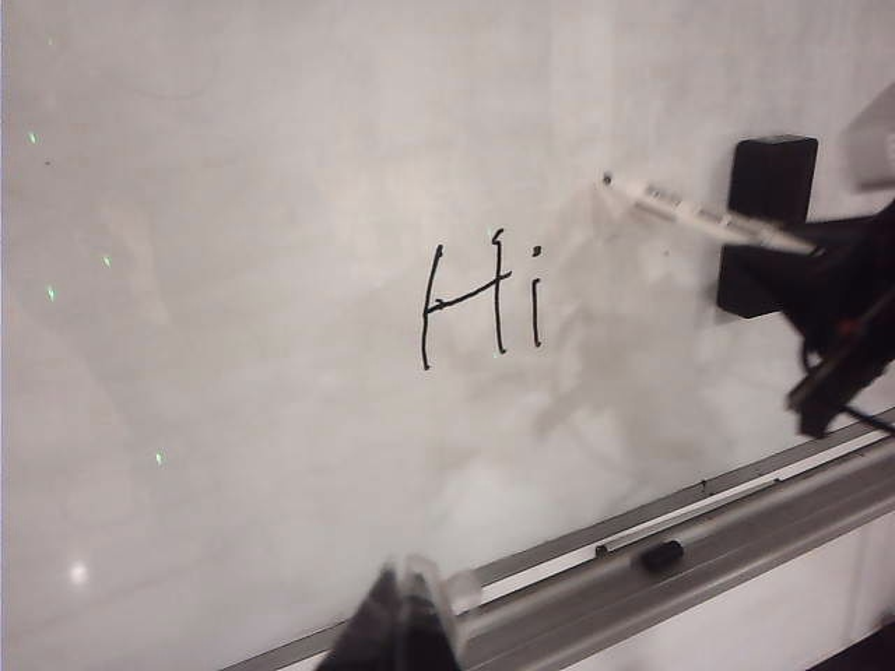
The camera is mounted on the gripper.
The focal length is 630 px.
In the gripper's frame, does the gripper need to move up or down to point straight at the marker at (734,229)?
down
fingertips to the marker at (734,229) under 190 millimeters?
no
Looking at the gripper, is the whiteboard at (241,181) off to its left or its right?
left
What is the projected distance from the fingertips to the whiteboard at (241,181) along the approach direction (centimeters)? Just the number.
24.0
